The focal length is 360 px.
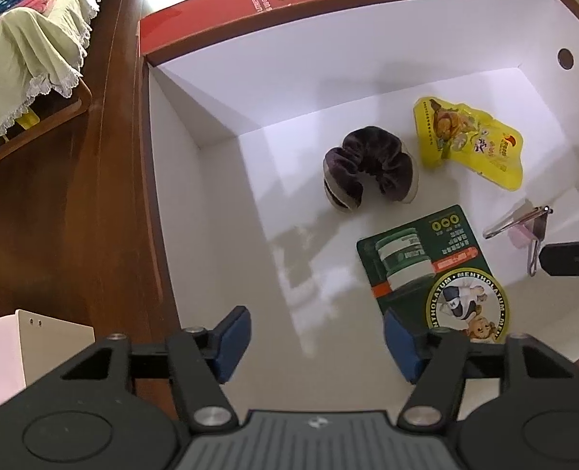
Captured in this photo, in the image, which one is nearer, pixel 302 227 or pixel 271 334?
pixel 271 334

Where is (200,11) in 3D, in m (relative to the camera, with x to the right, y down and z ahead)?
(-0.116, -0.276, 0.374)

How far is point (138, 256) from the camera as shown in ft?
3.273

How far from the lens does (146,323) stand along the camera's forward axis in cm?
93.1

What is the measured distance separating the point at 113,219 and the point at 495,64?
1090 millimetres

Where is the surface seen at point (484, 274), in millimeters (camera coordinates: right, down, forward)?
(143, 30, 235)

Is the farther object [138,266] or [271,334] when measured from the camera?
[138,266]

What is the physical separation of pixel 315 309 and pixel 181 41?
0.200 m

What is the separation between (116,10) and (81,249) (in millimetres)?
1385

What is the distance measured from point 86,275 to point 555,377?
46.25 inches

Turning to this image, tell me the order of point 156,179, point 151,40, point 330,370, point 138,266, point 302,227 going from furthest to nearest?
point 138,266 → point 151,40 → point 302,227 → point 330,370 → point 156,179

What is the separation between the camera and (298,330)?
24.2cm

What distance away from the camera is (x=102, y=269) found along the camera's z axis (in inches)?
39.32

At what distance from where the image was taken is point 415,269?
21.6 cm

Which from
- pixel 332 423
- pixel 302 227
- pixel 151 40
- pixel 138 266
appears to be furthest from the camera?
pixel 138 266

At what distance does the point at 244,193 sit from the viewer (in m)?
0.281

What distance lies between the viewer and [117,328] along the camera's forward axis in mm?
933

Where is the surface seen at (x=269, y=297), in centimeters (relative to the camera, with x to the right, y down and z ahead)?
(-1.5, 4.4, 25.1)

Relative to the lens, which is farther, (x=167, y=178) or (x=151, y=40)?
(x=151, y=40)

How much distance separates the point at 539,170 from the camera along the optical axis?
0.840 feet

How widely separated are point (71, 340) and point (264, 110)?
86.4 cm

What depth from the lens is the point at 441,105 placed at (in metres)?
0.275

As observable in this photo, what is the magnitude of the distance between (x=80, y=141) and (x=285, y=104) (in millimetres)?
1242
